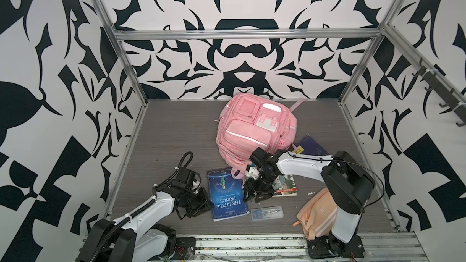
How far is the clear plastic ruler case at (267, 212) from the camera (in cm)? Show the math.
Opposite edges: (251, 215), (283, 210)
Actual size ~ 13.1 cm
Apparent size = sqrt((283 - 251)**2 + (215 - 210)**2) = 32 px
Focal length ~ 210 px
Depth = focal length * actual size / apparent size = 210 * 13.1 / 32 = 86.0 cm
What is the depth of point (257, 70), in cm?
114.0
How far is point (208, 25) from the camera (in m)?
0.949
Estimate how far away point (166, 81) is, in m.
1.182
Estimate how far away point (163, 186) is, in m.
0.650
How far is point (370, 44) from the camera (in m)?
1.006
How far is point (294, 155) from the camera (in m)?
0.631
